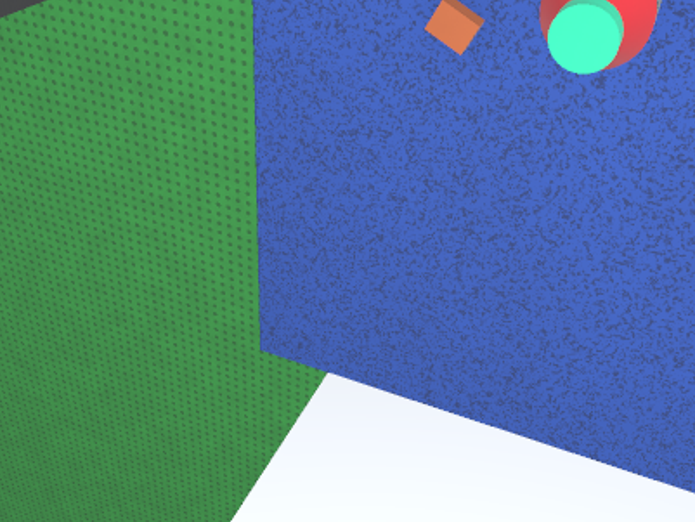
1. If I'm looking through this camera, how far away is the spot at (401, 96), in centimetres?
50.0 cm
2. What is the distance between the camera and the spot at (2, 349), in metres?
2.451 m
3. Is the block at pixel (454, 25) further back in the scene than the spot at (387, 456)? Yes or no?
No
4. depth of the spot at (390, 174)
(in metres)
0.536 m
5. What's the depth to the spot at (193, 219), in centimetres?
184.4 cm
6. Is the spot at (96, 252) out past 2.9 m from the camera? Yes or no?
No
